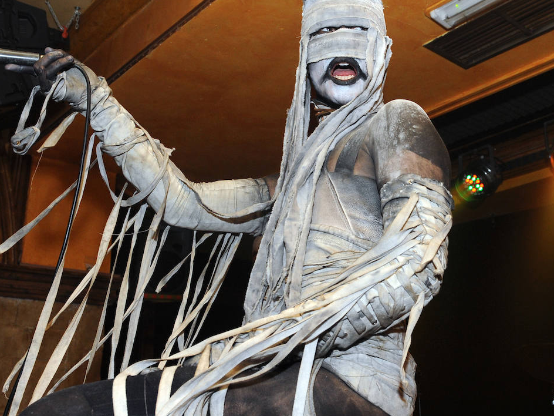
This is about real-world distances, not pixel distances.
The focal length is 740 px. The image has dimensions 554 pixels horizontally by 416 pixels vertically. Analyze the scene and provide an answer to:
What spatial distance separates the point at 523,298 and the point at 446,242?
465cm

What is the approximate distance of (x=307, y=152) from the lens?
1.44 metres

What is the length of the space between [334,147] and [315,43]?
0.72 feet

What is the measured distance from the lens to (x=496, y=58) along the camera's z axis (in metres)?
3.74

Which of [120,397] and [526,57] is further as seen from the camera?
[526,57]

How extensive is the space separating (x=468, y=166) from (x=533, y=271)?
93 centimetres

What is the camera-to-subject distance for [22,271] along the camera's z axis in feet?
15.6

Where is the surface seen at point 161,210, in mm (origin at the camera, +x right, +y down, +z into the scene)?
(-241, 5, 1526)

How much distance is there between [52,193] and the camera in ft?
16.5

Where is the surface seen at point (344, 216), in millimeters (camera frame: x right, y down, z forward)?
(125, 16, 1370)

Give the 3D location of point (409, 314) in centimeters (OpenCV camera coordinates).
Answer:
(21, 17, 116)

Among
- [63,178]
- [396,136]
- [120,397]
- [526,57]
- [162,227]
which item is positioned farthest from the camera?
[63,178]

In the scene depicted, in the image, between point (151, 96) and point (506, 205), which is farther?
point (506, 205)

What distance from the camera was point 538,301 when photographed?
5470 mm

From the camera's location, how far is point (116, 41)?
397cm

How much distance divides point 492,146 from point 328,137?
174 inches

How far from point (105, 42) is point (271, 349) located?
130 inches

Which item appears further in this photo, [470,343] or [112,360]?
[470,343]

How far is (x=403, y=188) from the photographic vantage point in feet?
4.12

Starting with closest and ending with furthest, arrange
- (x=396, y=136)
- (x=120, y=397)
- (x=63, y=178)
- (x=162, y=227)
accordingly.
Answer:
(x=120, y=397) < (x=396, y=136) < (x=162, y=227) < (x=63, y=178)

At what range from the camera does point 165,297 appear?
6746mm

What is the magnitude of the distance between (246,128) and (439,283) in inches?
133

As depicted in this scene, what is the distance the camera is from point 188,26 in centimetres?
346
